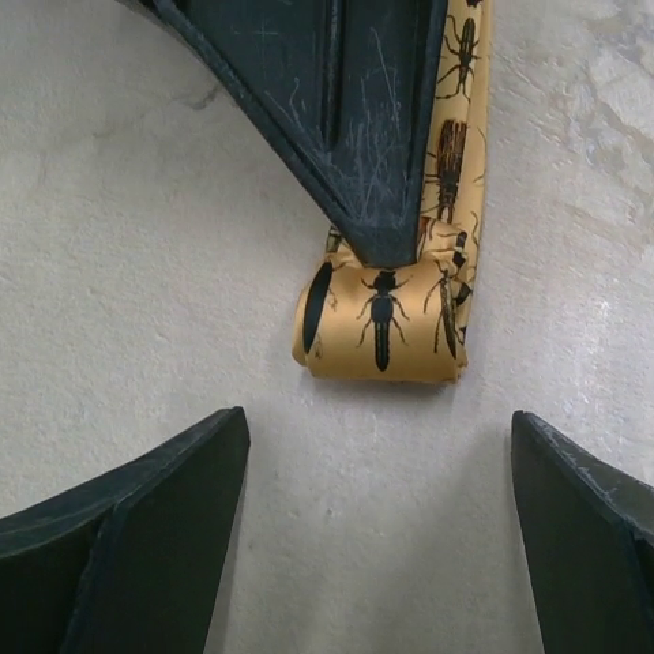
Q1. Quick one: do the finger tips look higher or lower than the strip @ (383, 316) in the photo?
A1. Lower

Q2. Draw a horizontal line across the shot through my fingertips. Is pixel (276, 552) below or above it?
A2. Below

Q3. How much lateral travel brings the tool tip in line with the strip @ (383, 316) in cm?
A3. Right: 0.2 cm

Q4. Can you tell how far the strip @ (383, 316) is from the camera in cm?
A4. 14.3 cm

